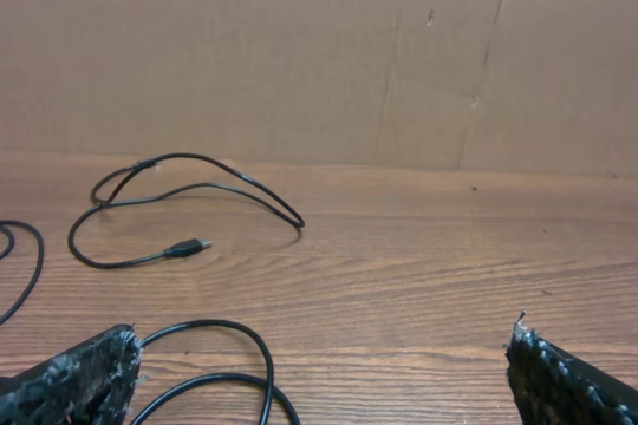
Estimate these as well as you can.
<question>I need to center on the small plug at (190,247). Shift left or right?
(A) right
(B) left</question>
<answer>B</answer>
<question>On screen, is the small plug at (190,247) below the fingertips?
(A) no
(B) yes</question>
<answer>A</answer>
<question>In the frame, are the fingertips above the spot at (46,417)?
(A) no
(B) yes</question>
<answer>B</answer>
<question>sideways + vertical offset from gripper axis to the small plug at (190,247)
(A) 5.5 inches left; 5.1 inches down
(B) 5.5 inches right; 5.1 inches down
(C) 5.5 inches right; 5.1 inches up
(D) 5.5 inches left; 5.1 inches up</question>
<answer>A</answer>
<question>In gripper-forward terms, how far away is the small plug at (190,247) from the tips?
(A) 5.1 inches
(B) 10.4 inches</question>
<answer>B</answer>
